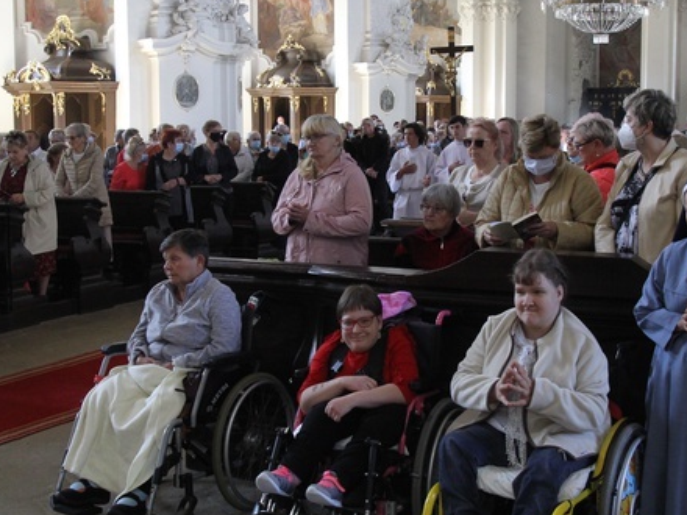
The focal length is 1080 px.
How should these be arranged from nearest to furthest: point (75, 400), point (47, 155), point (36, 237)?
point (75, 400), point (36, 237), point (47, 155)

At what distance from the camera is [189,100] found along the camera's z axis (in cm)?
1663

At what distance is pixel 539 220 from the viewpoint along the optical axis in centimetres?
467

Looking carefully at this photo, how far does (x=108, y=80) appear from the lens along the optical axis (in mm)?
16842

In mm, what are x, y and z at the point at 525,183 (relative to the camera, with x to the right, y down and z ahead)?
(830, -338, 4930)

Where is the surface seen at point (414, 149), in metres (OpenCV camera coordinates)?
(0.70, -1.07, 10.68)

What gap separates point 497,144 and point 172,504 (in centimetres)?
279

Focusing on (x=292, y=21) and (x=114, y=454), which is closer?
(x=114, y=454)

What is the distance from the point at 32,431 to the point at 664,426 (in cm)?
357

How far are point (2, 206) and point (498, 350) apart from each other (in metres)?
5.95

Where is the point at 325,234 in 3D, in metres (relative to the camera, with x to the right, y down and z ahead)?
(-0.09, -0.12, 5.68)

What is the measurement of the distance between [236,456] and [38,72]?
14087mm

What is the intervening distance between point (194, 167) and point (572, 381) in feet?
30.3

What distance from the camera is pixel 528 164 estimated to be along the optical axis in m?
4.85

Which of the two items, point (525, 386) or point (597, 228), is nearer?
point (525, 386)

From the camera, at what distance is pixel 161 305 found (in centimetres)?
494

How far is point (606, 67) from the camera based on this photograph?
30.3 m

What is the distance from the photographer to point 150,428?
14.7 ft

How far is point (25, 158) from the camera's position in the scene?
9.11 meters

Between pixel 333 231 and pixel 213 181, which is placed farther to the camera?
pixel 213 181

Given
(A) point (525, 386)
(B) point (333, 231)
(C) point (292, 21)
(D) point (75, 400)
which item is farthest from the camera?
(C) point (292, 21)

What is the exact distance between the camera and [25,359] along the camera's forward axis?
306 inches

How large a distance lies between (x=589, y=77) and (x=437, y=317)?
2657cm
